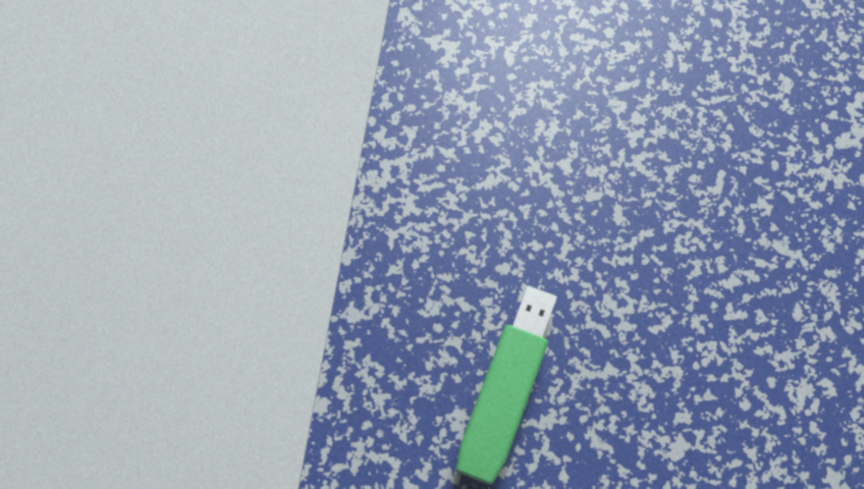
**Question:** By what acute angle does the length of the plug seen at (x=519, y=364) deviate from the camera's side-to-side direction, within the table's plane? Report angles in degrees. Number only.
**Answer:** 69

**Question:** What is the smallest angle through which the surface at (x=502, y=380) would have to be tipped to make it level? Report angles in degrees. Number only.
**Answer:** 0

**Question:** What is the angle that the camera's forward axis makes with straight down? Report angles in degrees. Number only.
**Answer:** 17

